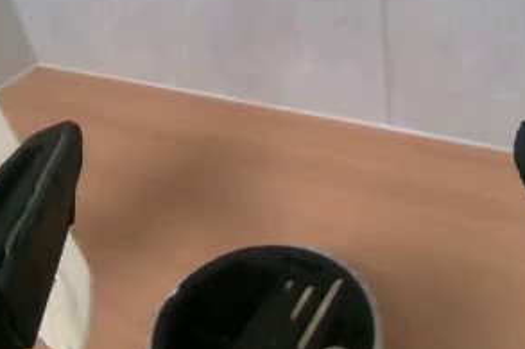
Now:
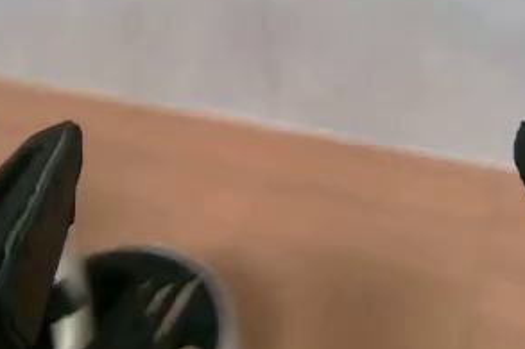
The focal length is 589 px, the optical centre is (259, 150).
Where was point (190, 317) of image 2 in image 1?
[340, 316]
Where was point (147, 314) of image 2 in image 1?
[295, 311]
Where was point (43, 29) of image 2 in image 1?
[162, 32]
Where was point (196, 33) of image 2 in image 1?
[313, 34]
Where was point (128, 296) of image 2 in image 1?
[275, 293]
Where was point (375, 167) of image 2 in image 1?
[499, 172]
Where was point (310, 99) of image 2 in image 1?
[430, 101]
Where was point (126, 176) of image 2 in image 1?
[242, 175]
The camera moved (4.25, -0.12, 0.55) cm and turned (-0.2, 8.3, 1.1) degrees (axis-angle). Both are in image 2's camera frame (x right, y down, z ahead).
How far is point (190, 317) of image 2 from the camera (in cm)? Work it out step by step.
Same point in image 1: (340, 316)
Lens distortion: small
With the camera's turn undone = (340, 316) rotated by (0.2, -8.3, -1.1) degrees = (257, 311)
Parallax in x = 257 - 190 = 67 px
Pixels from centre = 257 - 259 = -2 px
Depth = (focal length * move right - pixels from centre * move ahead) / parallax = (589 * 4.25 - (-2) * 0.55) / 67 = (2503.25 - (-1.1)) / 67 = 2504.35 / 67 = 37.4 cm
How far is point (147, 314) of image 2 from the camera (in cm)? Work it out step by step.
Same point in image 1: (295, 311)
Lens distortion: small
With the camera's turn undone = (295, 311) rotated by (0.2, -8.3, -1.1) degrees = (213, 309)
Parallax in x = 213 - 147 = 66 px
Pixels from centre = 213 - 259 = -46 px
Depth = (focal length * move right - pixels from centre * move ahead) / parallax = (589 * 4.25 - (-46) * 0.55) / 66 = (2503.25 - (-25.3)) / 66 = 2528.55 / 66 = 38.3 cm
